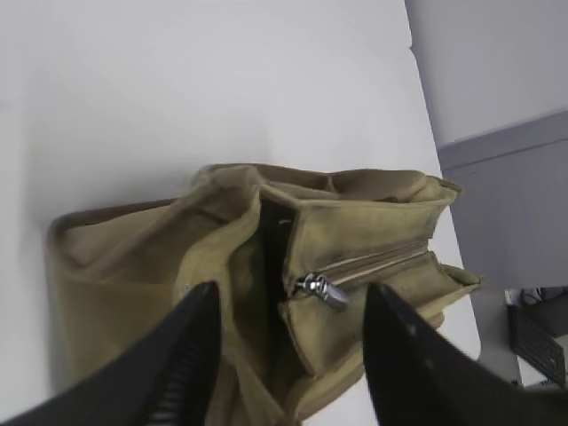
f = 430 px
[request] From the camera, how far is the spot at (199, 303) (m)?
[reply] 0.101 metres
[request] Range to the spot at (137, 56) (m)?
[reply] 0.311 metres
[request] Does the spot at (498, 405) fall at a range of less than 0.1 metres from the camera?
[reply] yes
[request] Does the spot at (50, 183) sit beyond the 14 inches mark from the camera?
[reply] no
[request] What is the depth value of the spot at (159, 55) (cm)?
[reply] 32.4 centimetres
